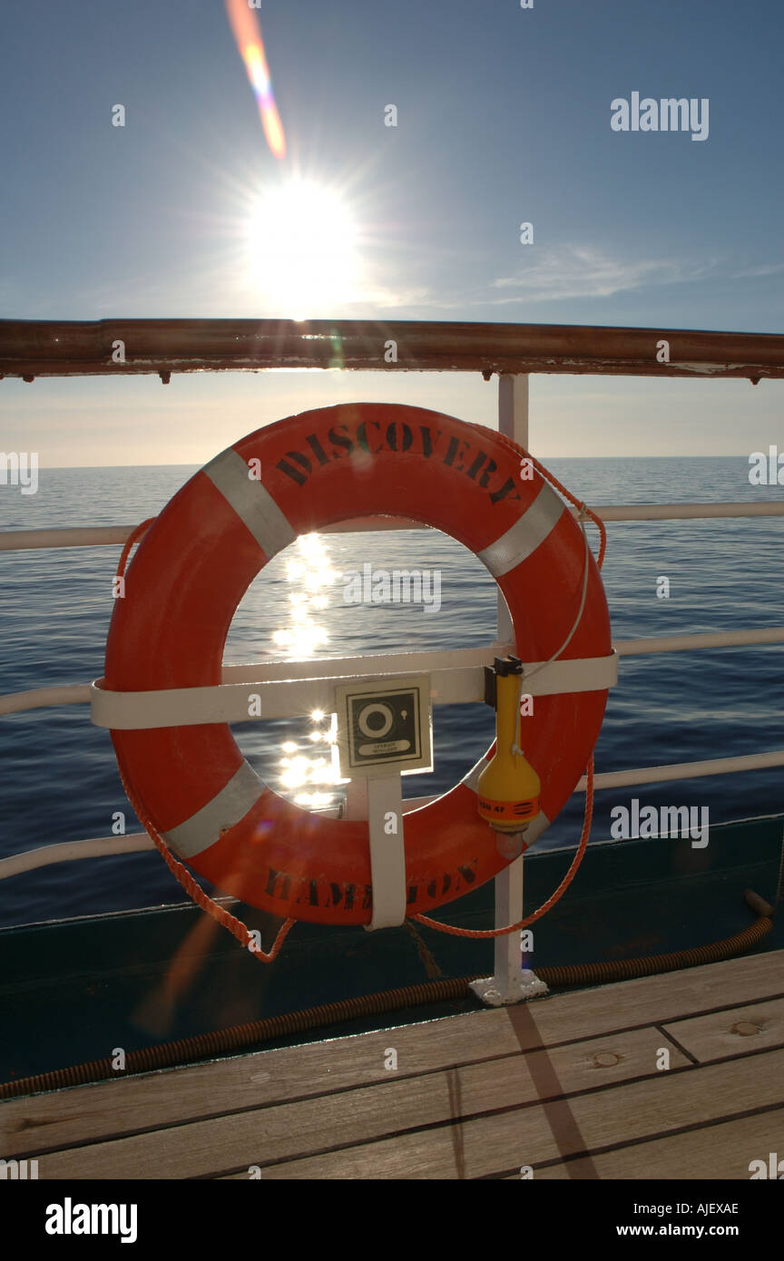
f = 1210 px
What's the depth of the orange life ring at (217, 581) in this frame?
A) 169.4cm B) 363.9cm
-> A)
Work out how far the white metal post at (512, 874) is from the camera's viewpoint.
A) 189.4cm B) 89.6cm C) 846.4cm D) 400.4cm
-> A)
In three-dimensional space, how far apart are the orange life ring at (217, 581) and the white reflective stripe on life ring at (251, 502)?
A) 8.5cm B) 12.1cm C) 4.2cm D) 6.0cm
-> B)
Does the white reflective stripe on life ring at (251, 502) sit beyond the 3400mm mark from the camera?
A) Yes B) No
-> B)
